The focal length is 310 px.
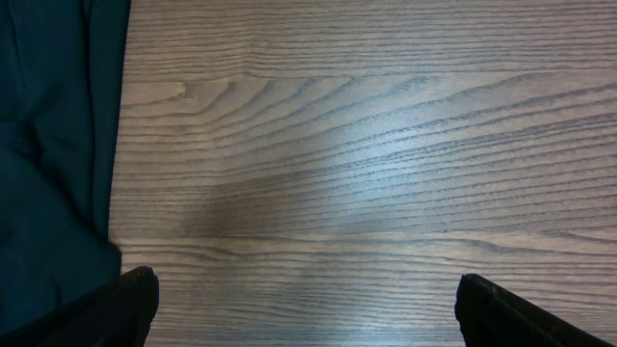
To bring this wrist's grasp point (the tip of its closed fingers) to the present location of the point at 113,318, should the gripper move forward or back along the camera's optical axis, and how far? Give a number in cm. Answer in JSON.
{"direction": "back", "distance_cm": 2.1}

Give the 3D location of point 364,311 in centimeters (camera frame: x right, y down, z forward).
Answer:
(4.2, 10.5, 23.8)

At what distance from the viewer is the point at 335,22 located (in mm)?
242

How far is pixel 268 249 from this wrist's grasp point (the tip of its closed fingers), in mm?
151

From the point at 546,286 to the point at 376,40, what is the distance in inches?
8.89

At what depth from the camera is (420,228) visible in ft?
0.777

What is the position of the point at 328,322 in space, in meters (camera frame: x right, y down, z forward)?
(0.014, 0.113, 0.239)

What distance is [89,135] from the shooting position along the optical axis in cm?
23.8

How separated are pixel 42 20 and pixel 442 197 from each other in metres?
0.332

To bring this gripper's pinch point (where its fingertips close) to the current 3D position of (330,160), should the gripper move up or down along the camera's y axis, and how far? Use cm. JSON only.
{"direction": "up", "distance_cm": 4.4}

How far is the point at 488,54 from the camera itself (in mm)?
237

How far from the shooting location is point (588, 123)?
0.233 m

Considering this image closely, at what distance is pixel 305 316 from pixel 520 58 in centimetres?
25.6

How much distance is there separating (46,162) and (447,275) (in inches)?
12.22

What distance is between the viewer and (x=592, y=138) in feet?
0.763

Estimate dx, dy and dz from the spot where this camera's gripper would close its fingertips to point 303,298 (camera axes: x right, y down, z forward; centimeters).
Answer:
(-0.4, 6.1, 14.4)

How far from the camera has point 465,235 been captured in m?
0.236

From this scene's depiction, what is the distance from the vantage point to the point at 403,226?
0.779ft

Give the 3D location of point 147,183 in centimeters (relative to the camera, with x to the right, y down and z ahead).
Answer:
(-12.7, 0.7, 24.5)

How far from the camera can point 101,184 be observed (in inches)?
9.47

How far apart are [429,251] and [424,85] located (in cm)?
12.6

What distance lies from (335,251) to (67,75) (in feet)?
0.794
